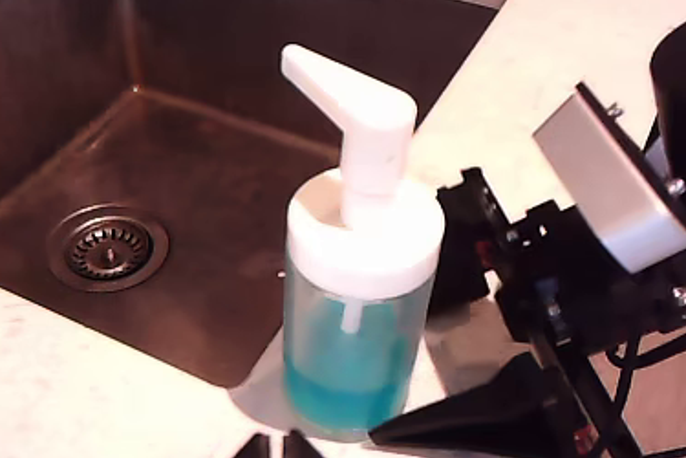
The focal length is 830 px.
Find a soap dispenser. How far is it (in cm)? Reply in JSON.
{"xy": [364, 222], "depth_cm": 30.0}
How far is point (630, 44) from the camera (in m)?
0.60
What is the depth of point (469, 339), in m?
0.41
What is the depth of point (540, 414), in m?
0.33
